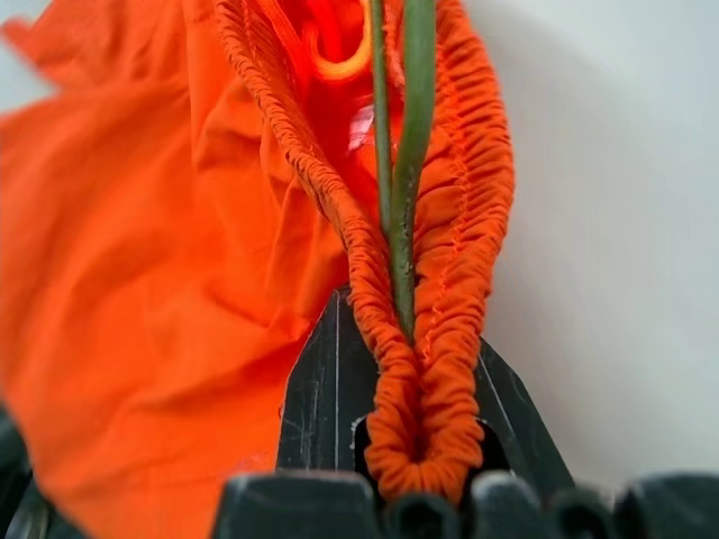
How far does the camera sit from the waistband near (444, 338) (inches)? Just the number.
Answer:
2.6
Would you say point (478, 124) sits under 1.6 inches away from the camera? (Y/N)
Answer:
N
What's the range from the camera to point (452, 166) (inches)? Just the number.
Answer:
3.1
distance camera point (135, 389)
(in inches) Just the number.
Answer:
6.5
